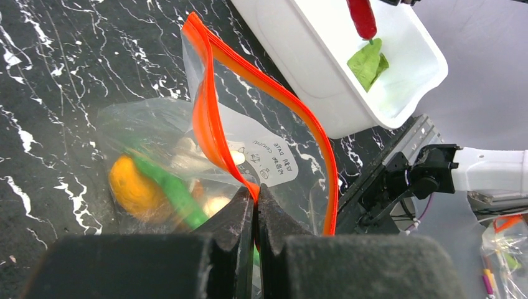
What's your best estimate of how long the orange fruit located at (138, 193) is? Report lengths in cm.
~9.3 cm

